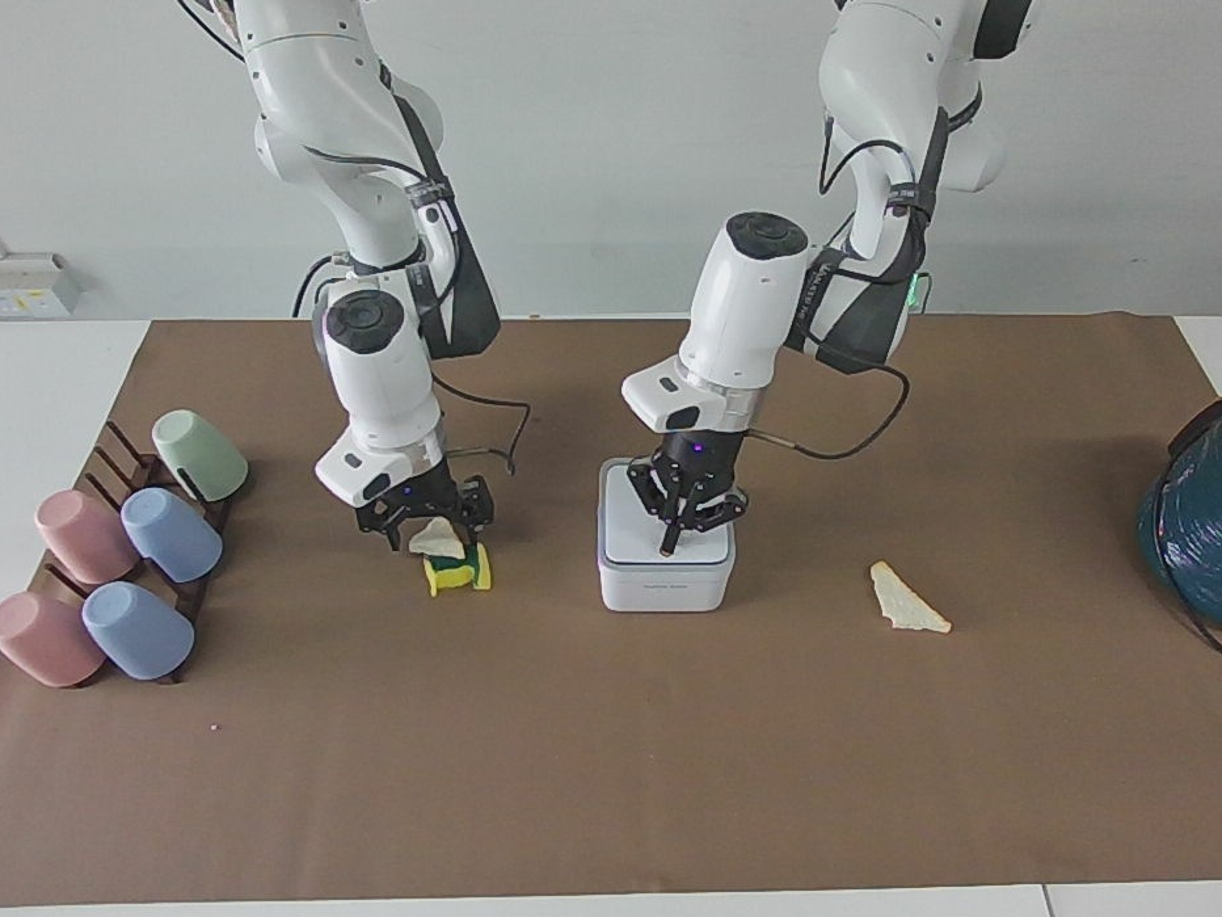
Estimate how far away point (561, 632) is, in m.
0.939
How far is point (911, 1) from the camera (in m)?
0.716
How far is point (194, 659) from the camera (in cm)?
90.6
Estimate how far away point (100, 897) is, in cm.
77.2
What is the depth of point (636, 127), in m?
1.670
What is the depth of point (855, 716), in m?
0.886
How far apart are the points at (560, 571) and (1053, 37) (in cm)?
143.2
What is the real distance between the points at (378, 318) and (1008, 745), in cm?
77.9
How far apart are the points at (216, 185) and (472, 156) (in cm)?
55.9
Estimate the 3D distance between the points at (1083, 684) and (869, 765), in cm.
27.4
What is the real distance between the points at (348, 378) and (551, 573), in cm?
37.0
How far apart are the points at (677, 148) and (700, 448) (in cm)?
117.4
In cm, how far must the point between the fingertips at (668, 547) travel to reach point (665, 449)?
13.7
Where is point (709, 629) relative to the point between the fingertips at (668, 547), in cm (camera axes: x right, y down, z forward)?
5.2, 10.3, 8.0
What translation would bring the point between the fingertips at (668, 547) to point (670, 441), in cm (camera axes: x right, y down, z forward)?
-0.1, -11.0, -10.2
